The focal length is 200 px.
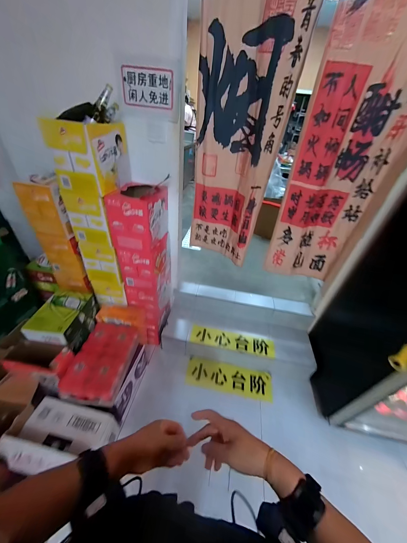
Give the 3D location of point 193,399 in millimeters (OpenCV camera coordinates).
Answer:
(-69, 920, 1445)

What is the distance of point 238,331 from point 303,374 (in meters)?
0.577

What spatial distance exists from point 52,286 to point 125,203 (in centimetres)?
98.2

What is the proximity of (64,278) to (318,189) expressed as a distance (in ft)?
5.521

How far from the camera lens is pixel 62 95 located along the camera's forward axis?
133.5 cm

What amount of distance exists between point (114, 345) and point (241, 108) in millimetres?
1479

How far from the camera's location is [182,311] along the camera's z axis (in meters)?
1.697

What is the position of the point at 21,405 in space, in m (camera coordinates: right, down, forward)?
(-1.084, 0.796, 1.198)

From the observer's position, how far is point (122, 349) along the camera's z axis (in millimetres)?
1194

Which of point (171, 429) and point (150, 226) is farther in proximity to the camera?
point (150, 226)

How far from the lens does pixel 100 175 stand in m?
0.901

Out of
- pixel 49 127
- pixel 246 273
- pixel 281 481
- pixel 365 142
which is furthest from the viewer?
pixel 246 273

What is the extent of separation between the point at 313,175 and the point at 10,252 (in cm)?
178.0

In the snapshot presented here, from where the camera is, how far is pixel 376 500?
48.32 inches

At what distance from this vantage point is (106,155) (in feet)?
2.980

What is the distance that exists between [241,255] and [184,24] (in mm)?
1157

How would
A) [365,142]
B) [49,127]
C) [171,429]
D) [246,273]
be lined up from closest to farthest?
1. [171,429]
2. [49,127]
3. [365,142]
4. [246,273]

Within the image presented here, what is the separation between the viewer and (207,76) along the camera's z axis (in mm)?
954

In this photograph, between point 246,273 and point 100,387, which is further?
point 246,273

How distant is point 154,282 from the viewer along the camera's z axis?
1276 millimetres

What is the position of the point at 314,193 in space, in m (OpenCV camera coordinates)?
(0.643, -0.450, 1.170)

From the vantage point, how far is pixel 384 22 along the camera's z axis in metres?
0.767

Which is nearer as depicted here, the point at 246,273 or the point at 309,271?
the point at 309,271
